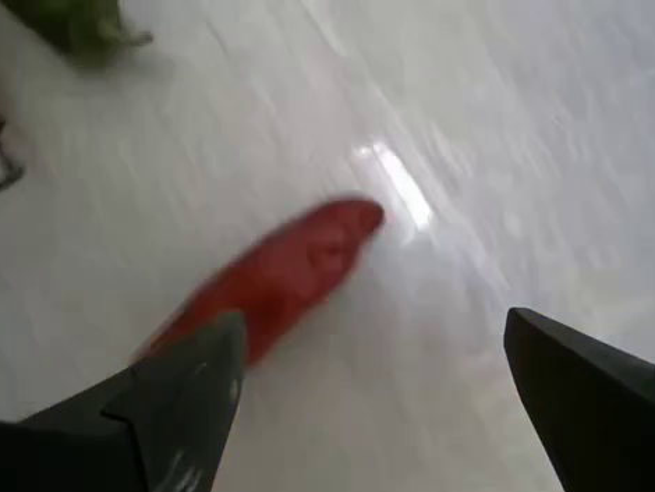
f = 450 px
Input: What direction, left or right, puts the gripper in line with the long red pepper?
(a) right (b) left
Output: (b) left
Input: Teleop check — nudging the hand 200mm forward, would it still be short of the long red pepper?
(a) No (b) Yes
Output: (a) No
